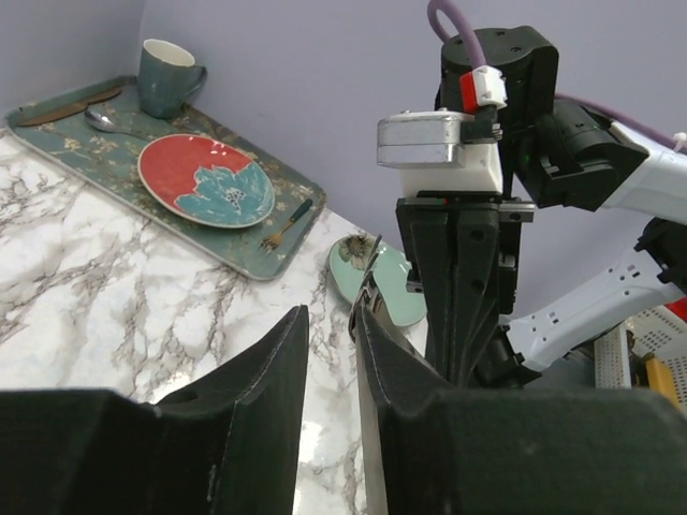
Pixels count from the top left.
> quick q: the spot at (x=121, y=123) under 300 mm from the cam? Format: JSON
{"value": false}
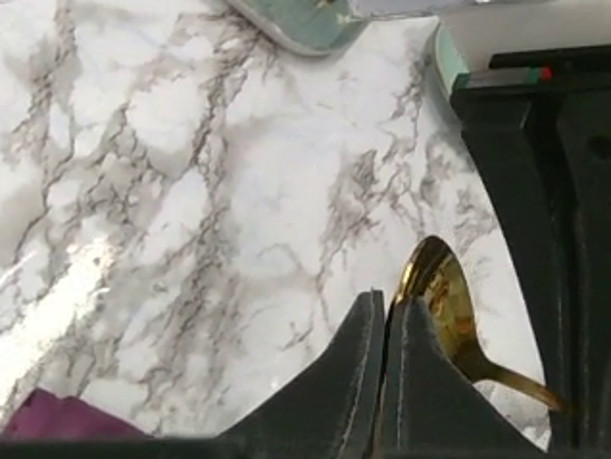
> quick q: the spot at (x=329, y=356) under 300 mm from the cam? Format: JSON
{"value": true}
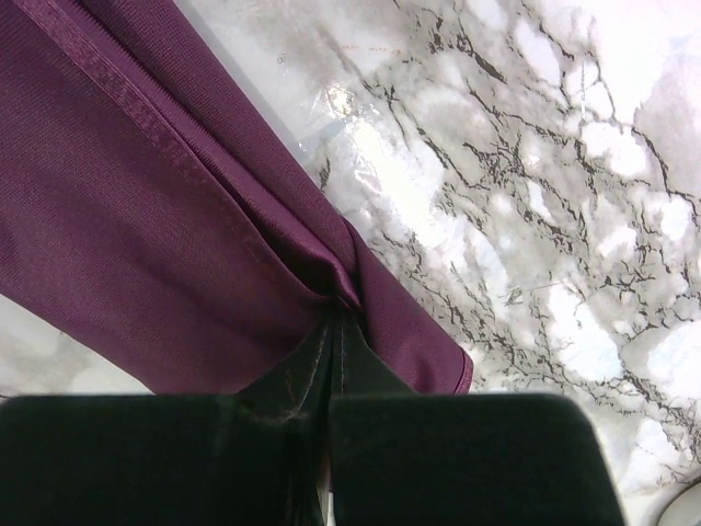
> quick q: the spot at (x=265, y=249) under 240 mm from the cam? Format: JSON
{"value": true}
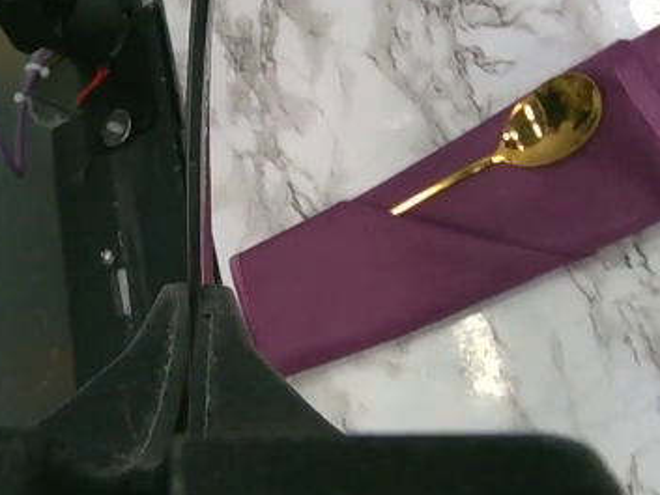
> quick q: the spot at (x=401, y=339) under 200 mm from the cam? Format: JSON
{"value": false}
